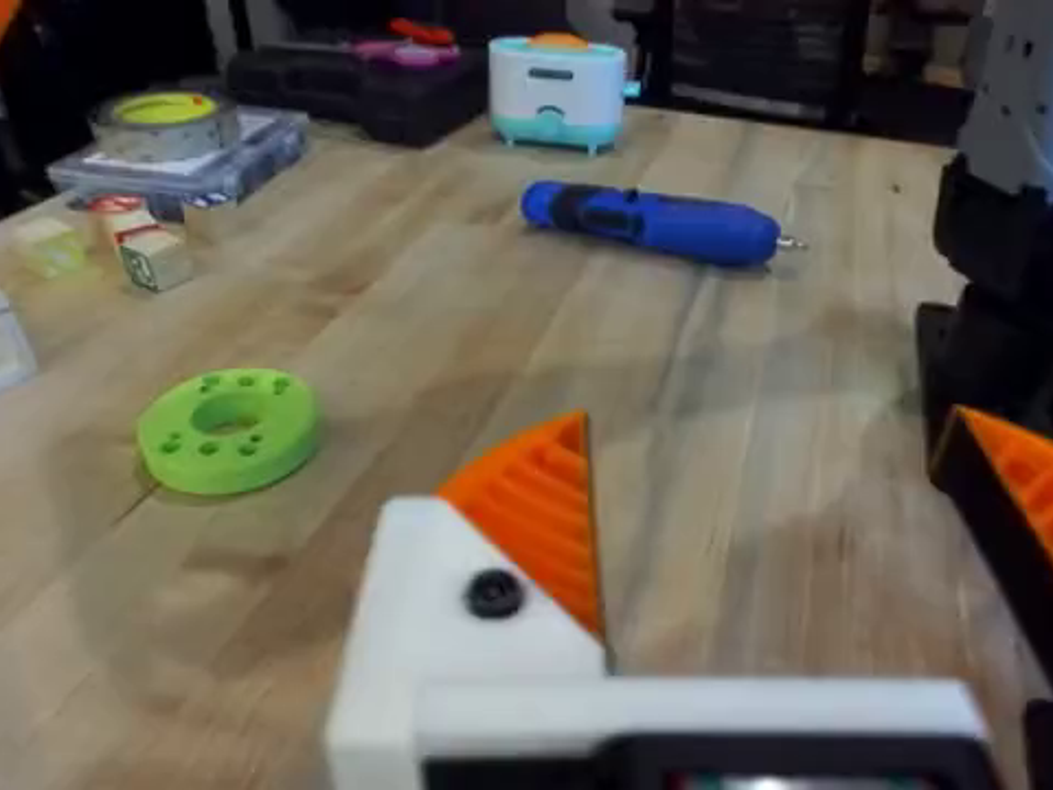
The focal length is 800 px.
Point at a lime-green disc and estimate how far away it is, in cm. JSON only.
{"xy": [229, 429], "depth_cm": 43.3}
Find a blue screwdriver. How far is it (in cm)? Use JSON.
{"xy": [711, 231], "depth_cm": 59.4}
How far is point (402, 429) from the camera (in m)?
0.445
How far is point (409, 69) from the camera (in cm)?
78.6
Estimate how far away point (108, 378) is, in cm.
47.0
